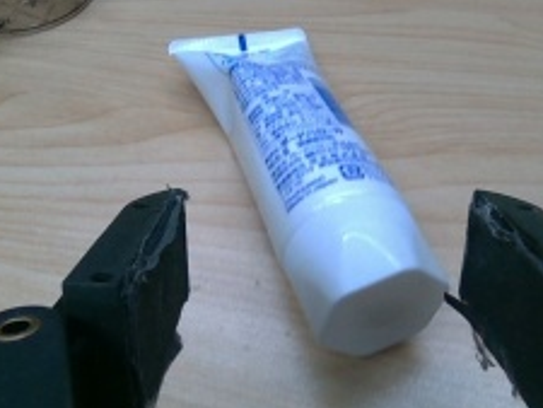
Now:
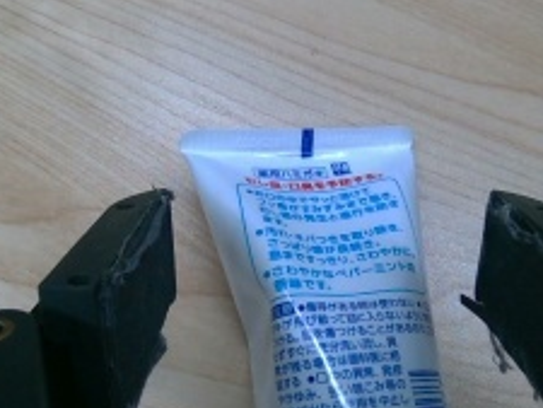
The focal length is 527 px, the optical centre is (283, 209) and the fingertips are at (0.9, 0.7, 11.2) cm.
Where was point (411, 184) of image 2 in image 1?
[311, 58]
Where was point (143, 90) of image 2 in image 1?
[145, 56]
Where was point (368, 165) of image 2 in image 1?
[280, 45]
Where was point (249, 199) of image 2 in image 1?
[223, 78]
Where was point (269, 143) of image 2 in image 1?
[221, 44]
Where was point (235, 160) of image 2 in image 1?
[203, 50]
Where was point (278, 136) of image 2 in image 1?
[225, 40]
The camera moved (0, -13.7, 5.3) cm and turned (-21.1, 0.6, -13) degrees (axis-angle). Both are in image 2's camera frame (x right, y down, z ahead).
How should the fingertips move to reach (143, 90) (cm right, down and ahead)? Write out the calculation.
In image 1: (145, 56)
Lens distortion: small
Corrected for the turn = (145, 56) rotated by (21.1, -0.6, 13) degrees = (180, -229)
Disparity in y = -229 − 90 = -319 px
Pixels from centre = -229 − 209 = -438 px
Depth = (focal length × move down − pixels from centre × move ahead) / disparity = (527 × (-13.7) − (-438) × 5.3) / (-319) = (-7219.9 − (-2321.4)) / (-319) = -4898.5 / (-319) = 15.4 cm
Right of the camera = (x − centre x) × depth / focal length = (143 − 283) × 15.4 / 527 = -4.1 cm
Down from the camera = (y − centre y) × depth / focal length = (90 − 209) × 15.4 / 527 = -3.5 cm
Offset = (right, down, depth) − fingertips = (-4.1, -3.5, 15.4) − (0.9, 0.7, 11.2) = (-5.0, -4.2, 4.2) cm
If I closed now, would that point be between the fingertips? no
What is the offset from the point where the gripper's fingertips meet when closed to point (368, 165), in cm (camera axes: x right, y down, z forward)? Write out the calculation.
In image 1: (280, 45)
Lens distortion: small
Corrected for the turn = (280, 45) rotated by (21.1, -0.6, 13) degrees = (344, -202)
Disparity in y = -202 − 165 = -367 px
Pixels from centre = -202 − 209 = -411 px
Depth = (focal length × move down − pixels from centre × move ahead) / disparity = (527 × (-13.7) − (-411) × 5.3) / (-367) = (-7219.9 − (-2178.3)) / (-367) = -5041.6 / (-367) = 13.7 cm
Right of the camera = (x − centre x) × depth / focal length = (368 − 283) × 13.7 / 527 = 2.2 cm
Down from the camera = (y − centre y) × depth / focal length = (165 − 209) × 13.7 / 527 = -1.1 cm
Offset = (right, down, depth) − fingertips = (2.2, -1.1, 13.7) − (0.9, 0.7, 11.2) = (1.3, -1.8, 2.5) cm
If I closed now, would that point be between the fingertips? no
